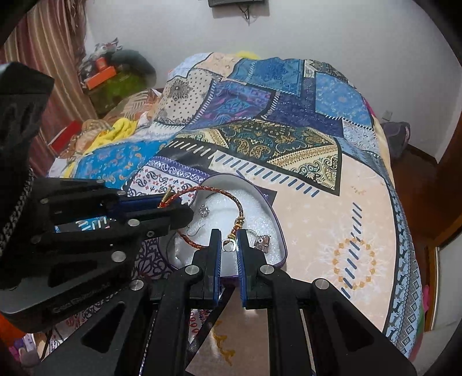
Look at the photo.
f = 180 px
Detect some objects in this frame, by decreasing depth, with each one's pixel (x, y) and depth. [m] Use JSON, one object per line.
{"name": "yellow cloth", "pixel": [241, 54], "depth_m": 1.048}
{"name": "orange box", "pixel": [91, 83], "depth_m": 0.977}
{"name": "yellow cloth", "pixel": [123, 128], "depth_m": 0.557}
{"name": "patchwork bedspread", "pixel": [298, 130], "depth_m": 0.249}
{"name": "silver earring", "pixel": [204, 210], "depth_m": 0.156}
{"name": "white foam padding", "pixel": [223, 211], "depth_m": 0.155}
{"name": "silver earring", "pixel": [261, 242], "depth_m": 0.131}

